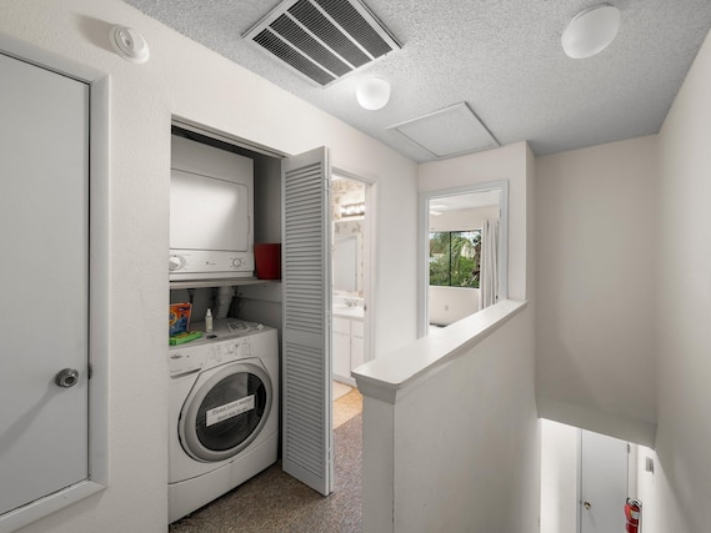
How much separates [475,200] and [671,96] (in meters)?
2.58

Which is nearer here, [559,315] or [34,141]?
[34,141]

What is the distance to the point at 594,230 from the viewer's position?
2600 mm

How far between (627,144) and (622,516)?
4109 millimetres

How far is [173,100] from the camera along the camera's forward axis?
4.25 feet

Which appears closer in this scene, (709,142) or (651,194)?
(709,142)

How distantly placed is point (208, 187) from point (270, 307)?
32.9 inches

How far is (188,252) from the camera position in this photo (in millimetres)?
1692

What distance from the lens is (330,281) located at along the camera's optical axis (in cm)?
164

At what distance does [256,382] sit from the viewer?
1.81 meters

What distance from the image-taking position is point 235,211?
6.35ft

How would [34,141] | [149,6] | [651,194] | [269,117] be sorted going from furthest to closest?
[651,194]
[269,117]
[149,6]
[34,141]

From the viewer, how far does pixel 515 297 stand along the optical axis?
97.5 inches

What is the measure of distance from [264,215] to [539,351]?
8.87ft

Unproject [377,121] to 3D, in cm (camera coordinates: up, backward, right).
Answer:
(99, -211, 15)

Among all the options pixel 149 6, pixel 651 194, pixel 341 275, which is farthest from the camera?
pixel 341 275

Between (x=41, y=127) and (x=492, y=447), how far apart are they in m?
2.29

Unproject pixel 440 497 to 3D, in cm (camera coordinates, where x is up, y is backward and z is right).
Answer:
(-82, -109, 30)

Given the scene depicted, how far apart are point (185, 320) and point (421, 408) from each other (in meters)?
1.42

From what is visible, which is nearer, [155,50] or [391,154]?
[155,50]

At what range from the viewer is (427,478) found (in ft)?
3.30

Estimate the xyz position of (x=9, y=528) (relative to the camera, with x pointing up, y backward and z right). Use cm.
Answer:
(-78, -92, -102)

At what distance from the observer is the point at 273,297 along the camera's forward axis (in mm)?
2068
